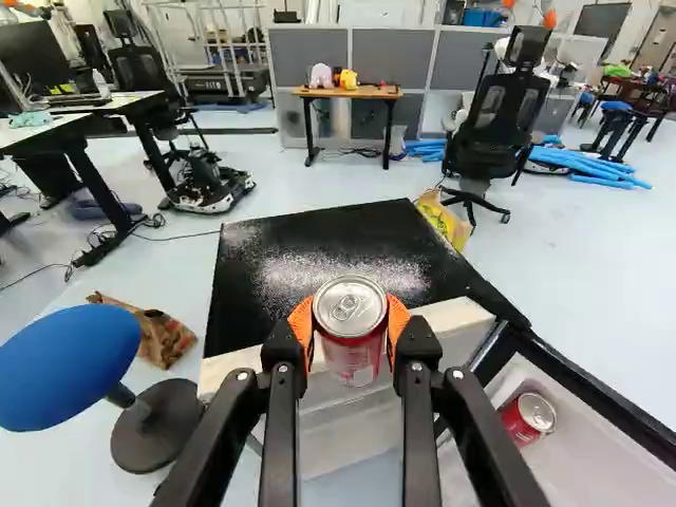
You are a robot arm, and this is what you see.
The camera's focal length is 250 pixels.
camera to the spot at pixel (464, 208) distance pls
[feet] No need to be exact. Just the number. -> 7
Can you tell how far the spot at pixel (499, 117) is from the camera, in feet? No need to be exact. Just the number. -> 5
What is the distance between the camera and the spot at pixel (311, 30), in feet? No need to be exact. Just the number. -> 8
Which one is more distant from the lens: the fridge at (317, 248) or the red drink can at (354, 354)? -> fridge
